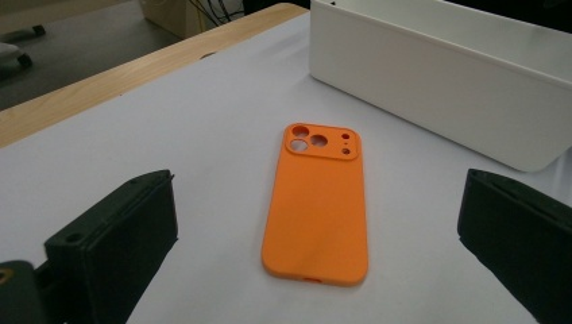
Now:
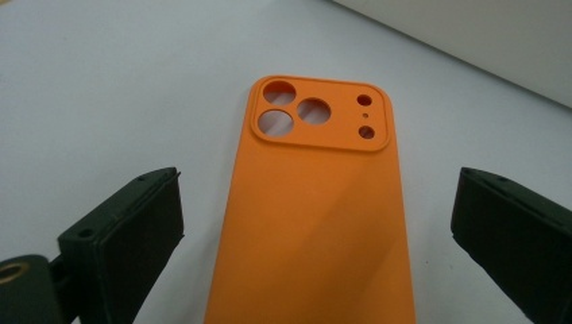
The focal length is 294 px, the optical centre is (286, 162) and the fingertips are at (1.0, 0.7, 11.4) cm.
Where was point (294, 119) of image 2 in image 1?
[309, 144]
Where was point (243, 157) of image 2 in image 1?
[282, 161]
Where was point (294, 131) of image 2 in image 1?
[308, 149]
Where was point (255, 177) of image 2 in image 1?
[288, 169]
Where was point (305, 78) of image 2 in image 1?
[314, 125]
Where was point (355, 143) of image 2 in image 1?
[340, 155]
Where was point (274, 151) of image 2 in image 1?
[298, 158]
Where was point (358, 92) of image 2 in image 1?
[342, 132]
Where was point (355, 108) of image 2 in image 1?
[340, 140]
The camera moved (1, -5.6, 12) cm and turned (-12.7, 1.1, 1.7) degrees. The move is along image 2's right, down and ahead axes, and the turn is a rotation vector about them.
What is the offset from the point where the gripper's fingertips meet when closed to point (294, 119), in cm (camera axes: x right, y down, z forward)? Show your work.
Same point in image 1: (309, 144)
Lens distortion: small
With the camera's turn undone = (309, 144) rotated by (12.7, -1.1, -1.7) degrees = (303, 76)
Parallax in y = 76 − 119 = -43 px
Pixels from centre = 76 − 162 = -86 px
Depth = (focal length × move down − pixels from centre × move ahead) / parallax = (294 × (-5.6) − (-86) × 12) / (-43) = (-1646.4 − (-1032)) / (-43) = -614.4 / (-43) = 14.3 cm
Right of the camera = (x − centre x) × depth / focal length = (294 − 286) × 14.3 / 294 = 0.4 cm
Down from the camera = (y − centre y) × depth / focal length = (119 − 162) × 14.3 / 294 = -2.1 cm
From the fingertips = (right, down, depth) − fingertips = (0.4, -2.1, 14.3) − (1.0, 0.7, 11.4) = (-0.6, -2.8, 2.9) cm
Between the fingers? no
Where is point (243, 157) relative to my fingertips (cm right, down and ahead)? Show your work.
Same point in image 1: (282, 161)
Lens distortion: small
With the camera's turn undone = (282, 161) rotated by (12.7, -1.1, -1.7) degrees = (275, 95)
Parallax in y = 95 − 157 = -62 px
Pixels from centre = 95 − 162 = -67 px
Depth = (focal length × move down − pixels from centre × move ahead) / parallax = (294 × (-5.6) − (-67) × 12) / (-62) = (-1646.4 − (-804)) / (-62) = -842.4 / (-62) = 13.6 cm
Right of the camera = (x − centre x) × depth / focal length = (243 − 286) × 13.6 / 294 = -2.0 cm
Down from the camera = (y − centre y) × depth / focal length = (157 − 162) × 13.6 / 294 = -0.2 cm
From the fingertips = (right, down, depth) − fingertips = (-2.0, -0.2, 13.6) − (1.0, 0.7, 11.4) = (-3.0, -0.9, 2.2) cm
Between the fingers? no
